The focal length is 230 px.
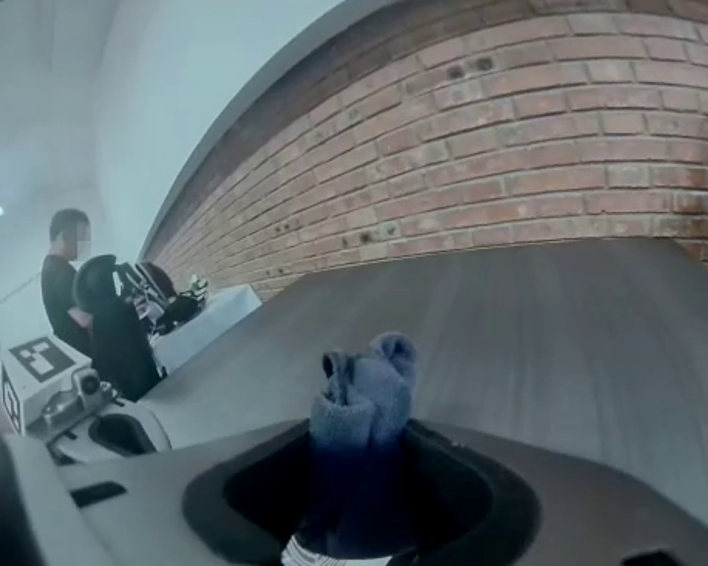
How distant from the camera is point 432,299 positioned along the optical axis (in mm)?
438

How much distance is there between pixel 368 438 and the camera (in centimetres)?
8.1

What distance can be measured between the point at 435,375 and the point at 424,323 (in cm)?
11.7

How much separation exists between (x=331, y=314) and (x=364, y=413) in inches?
17.85

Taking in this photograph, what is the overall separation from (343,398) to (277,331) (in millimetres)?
500

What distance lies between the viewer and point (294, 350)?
0.437 meters

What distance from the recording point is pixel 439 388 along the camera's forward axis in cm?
24.3

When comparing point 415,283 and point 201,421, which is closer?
point 201,421

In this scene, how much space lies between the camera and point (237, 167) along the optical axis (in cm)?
92.7

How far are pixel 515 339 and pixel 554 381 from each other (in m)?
0.083

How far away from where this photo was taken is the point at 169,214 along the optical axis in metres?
1.526

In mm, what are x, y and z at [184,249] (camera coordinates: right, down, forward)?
(-1357, -292, 1658)

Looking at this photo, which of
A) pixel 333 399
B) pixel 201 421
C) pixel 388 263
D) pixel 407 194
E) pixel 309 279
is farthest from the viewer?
pixel 309 279

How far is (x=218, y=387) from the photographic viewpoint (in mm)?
399

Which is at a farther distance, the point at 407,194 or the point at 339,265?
the point at 339,265

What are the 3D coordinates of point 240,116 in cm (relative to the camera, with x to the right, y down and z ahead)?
(-42.5, -63.5, 74.9)

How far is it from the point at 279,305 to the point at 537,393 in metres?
0.685

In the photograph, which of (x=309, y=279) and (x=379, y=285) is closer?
(x=379, y=285)

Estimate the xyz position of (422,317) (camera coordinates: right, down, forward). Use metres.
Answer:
(0.119, 0.059, 0.391)

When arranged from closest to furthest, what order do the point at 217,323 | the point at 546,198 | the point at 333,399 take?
the point at 333,399, the point at 546,198, the point at 217,323

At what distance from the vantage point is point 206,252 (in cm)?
145.2

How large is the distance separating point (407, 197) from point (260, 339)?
54.2 cm

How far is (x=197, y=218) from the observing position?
131.9 cm
